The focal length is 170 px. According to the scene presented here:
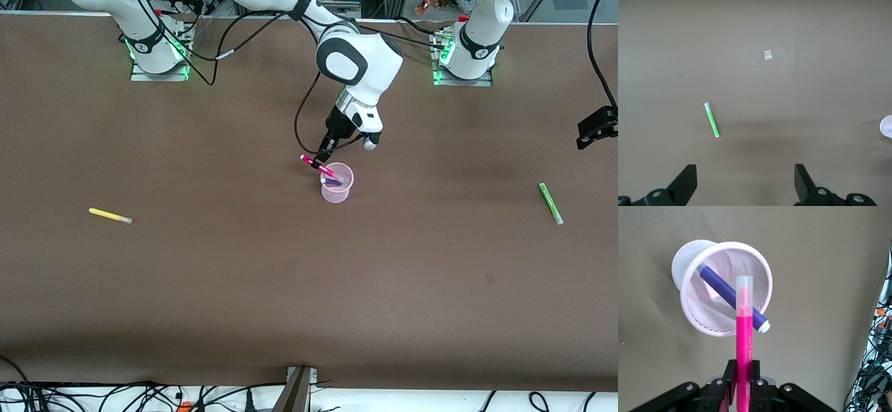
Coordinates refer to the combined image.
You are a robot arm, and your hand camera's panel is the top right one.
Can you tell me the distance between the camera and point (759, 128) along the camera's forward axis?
60.3 cm

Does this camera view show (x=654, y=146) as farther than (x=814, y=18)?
Yes

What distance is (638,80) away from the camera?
0.597 metres

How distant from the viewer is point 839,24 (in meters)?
0.533

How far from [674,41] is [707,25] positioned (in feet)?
0.422

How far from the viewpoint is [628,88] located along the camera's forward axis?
1.979 feet

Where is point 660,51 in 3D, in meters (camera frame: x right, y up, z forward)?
(-0.337, 0.186, 0.576)

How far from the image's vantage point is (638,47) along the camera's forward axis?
1.896 ft

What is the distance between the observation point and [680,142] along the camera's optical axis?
2.058ft

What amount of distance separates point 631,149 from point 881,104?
94.0 cm

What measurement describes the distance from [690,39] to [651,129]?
0.366m

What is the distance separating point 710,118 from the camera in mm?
593

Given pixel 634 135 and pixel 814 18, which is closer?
pixel 814 18

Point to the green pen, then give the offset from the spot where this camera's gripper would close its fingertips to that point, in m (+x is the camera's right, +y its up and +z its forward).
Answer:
[711,120], offset (-0.148, 0.007, 0.429)

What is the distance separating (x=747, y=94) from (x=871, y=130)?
457 millimetres

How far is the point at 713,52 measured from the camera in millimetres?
568

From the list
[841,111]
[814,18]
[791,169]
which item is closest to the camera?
[814,18]

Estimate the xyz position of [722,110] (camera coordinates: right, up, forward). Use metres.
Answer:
(-0.123, -0.020, 0.599)
